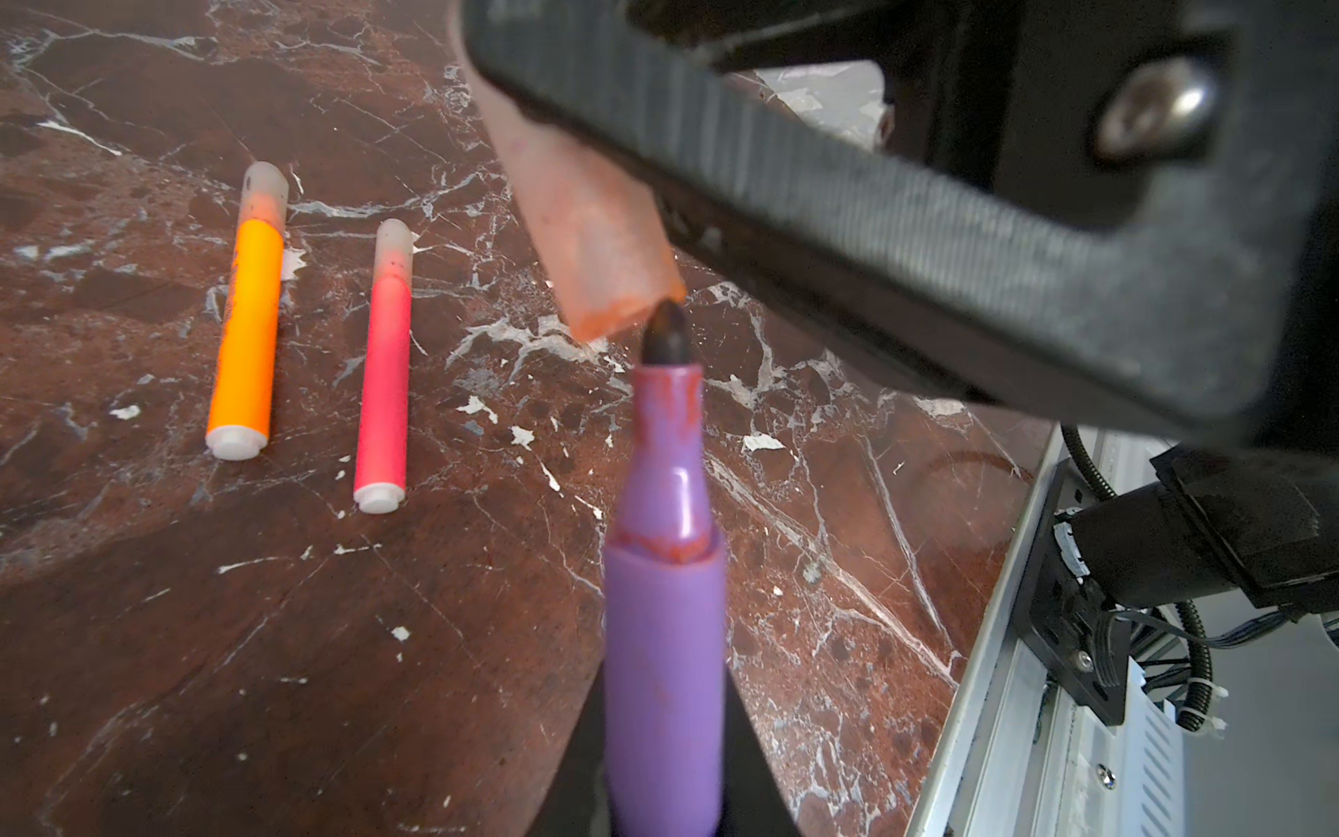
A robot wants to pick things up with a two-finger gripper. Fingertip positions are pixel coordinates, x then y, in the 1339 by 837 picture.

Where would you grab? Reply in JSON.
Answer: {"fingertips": [[336, 353], [437, 359]]}

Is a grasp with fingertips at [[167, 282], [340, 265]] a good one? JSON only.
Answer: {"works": true}

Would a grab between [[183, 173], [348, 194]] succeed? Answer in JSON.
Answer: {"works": false, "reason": "off_balance"}

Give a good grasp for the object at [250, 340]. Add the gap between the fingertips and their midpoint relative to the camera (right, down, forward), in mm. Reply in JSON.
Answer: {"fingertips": [[197, 299], [314, 306]], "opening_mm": 36, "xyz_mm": [-164, -43, 189]}

